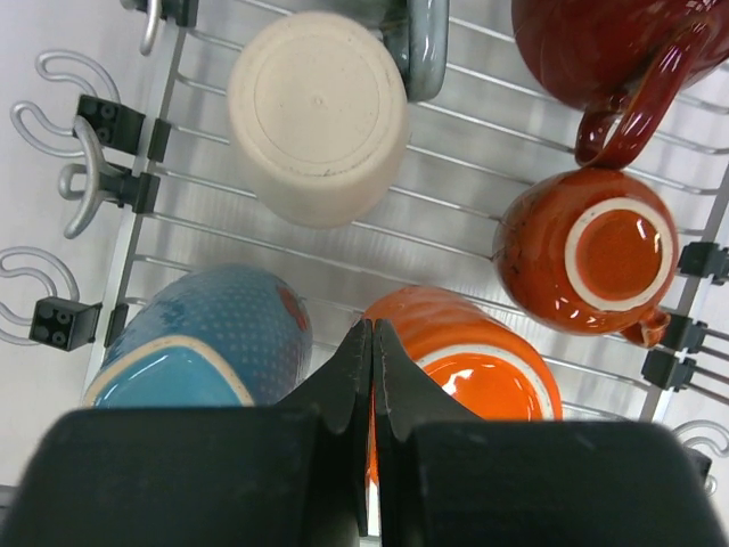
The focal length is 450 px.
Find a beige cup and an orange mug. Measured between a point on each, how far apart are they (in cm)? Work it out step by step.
Beige cup: pixel (317, 101), depth: about 12.9 cm
Orange mug: pixel (486, 367), depth: about 16.6 cm
Offset in the image plane: about 10.3 cm
Depth offset = 16.6 - 12.9 = 3.7 cm
Distance = sqrt(offset in the image plane^2 + depth offset^2) = sqrt(10.3^2 + 3.7^2) = 10.9 cm
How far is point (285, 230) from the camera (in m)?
0.280
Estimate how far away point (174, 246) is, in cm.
27.7
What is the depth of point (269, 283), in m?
0.215
